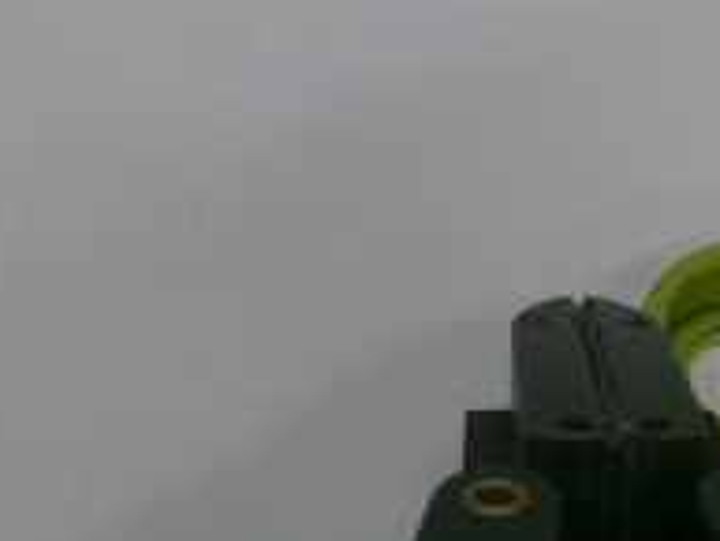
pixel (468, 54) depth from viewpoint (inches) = 5.9
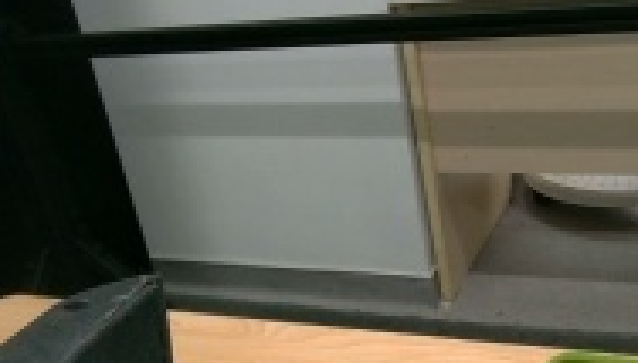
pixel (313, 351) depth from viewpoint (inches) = 21.6
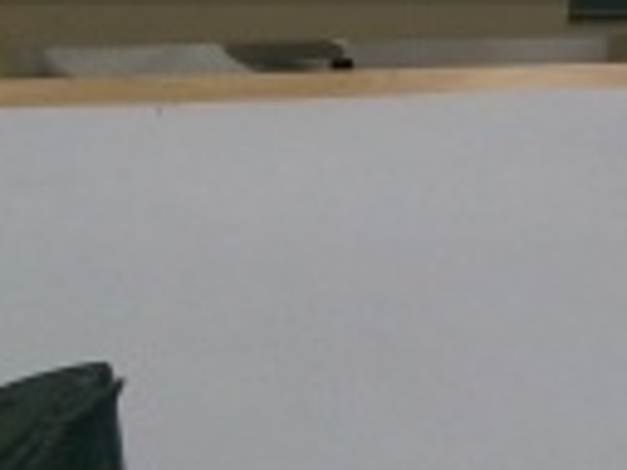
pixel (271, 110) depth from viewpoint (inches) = 16.8
